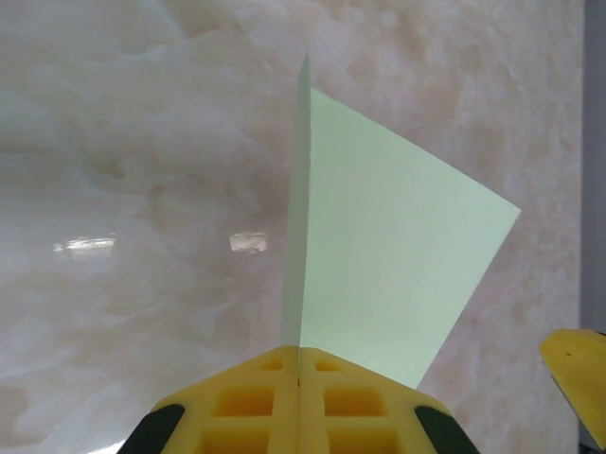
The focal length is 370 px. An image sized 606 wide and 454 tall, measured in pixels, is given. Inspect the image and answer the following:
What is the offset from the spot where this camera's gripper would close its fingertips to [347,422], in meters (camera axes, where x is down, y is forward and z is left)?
(-0.003, -0.034, -0.007)

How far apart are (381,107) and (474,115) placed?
0.386 feet

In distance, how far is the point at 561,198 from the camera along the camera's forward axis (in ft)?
1.41

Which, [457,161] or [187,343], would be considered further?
[457,161]

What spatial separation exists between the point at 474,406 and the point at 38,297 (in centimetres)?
34.9

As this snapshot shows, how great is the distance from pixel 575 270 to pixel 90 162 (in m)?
0.53

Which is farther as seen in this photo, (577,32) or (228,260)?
(577,32)

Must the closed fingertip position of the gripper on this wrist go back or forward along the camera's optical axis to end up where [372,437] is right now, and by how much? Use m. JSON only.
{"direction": "back", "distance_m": 0.035}

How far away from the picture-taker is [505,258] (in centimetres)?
35.4

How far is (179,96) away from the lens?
0.17m

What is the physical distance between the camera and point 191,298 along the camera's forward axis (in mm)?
181

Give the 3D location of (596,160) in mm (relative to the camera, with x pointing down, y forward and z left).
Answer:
(-91, 480, -390)

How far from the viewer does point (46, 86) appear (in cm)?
14.4

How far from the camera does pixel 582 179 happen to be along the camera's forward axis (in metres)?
0.47

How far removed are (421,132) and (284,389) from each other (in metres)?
0.25

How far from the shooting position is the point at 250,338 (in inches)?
7.87

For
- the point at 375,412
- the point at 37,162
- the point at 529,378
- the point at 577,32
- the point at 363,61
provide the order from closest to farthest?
the point at 375,412 → the point at 37,162 → the point at 363,61 → the point at 529,378 → the point at 577,32

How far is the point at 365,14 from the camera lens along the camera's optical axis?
0.789ft

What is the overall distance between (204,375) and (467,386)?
24.7cm

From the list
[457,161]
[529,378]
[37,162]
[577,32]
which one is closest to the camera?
[37,162]

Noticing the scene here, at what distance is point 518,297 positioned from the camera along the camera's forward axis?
374 millimetres

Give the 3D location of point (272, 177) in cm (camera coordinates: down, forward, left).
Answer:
(-2.9, 20.5, 1.4)

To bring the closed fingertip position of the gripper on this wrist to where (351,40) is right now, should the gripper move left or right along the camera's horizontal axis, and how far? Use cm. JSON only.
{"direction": "right", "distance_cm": 3.4}

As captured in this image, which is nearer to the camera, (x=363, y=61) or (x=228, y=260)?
(x=228, y=260)

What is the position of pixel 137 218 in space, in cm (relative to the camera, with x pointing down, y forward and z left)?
(-0.5, 16.5, 7.1)

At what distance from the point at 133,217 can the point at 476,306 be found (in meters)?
0.29

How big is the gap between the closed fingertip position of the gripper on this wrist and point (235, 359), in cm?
11.2
